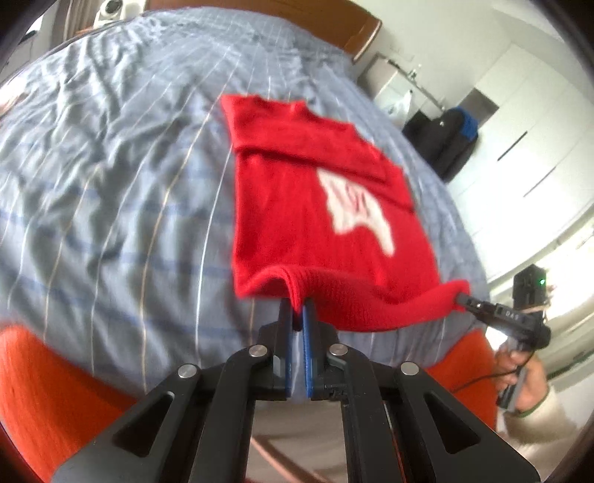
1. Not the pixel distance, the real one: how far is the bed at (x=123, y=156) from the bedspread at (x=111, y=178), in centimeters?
3.4 cm
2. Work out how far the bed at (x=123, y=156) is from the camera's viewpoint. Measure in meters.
0.185 m
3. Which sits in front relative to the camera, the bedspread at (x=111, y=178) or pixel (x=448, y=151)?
The bedspread at (x=111, y=178)
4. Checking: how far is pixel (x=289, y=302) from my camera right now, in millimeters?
113 mm
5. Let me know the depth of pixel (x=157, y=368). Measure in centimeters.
14.2 cm
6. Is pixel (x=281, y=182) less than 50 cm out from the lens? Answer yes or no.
Yes
